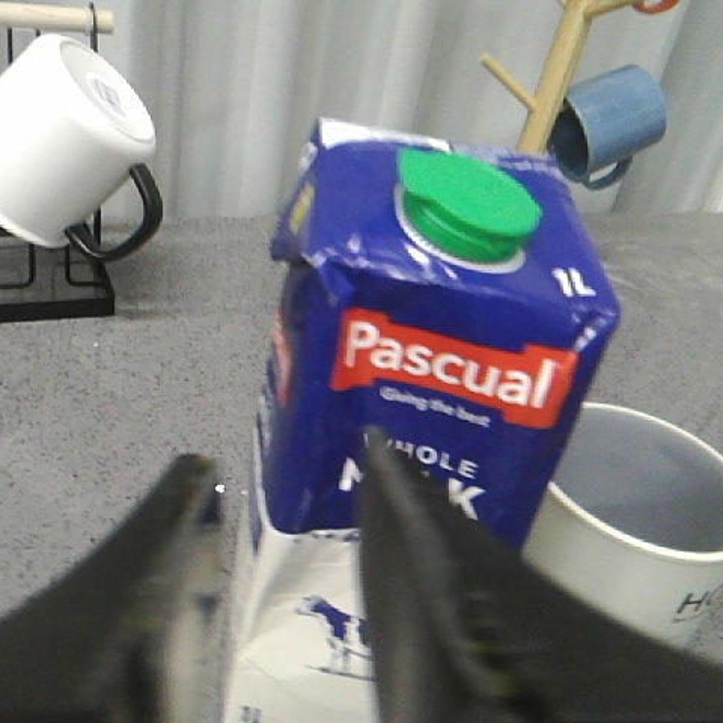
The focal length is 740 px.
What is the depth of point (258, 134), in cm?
64.8
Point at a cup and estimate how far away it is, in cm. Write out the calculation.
Pixel: (612, 116)
Edges: (571, 88), (636, 153)
Apparent span = √((636 − 571)² + (153 − 88)²) = 92 px
True span ≈ 7.3 cm
Distance = focal length × true span ÷ apparent span = 740 × 7.3 ÷ 92 = 58.7 cm
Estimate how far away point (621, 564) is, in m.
0.243
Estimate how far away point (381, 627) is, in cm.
10.3
